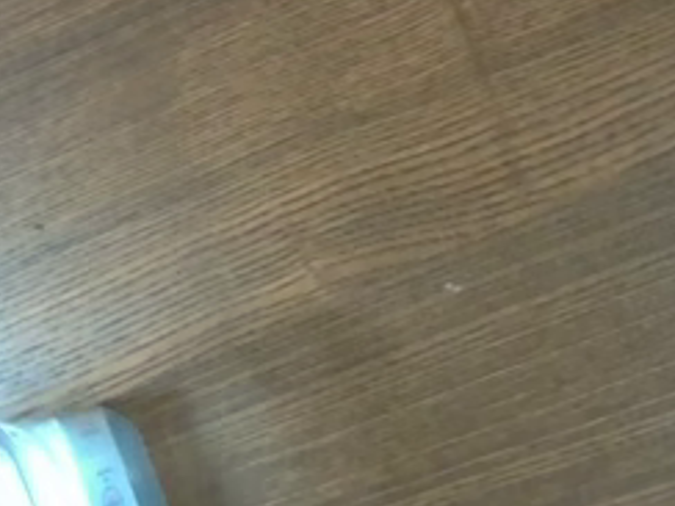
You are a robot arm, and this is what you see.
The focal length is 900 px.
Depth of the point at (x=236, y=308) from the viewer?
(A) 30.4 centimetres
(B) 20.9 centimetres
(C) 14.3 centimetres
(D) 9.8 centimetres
(A) 30.4 centimetres
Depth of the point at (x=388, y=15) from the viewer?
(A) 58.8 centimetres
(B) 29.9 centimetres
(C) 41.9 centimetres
(B) 29.9 centimetres
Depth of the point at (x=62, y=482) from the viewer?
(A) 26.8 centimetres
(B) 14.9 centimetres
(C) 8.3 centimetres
(A) 26.8 centimetres
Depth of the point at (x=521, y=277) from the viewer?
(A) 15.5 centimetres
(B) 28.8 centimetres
(B) 28.8 centimetres
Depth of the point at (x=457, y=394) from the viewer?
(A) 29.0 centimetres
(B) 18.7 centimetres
(A) 29.0 centimetres
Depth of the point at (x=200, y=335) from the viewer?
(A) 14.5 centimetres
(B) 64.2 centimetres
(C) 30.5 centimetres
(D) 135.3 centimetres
(C) 30.5 centimetres
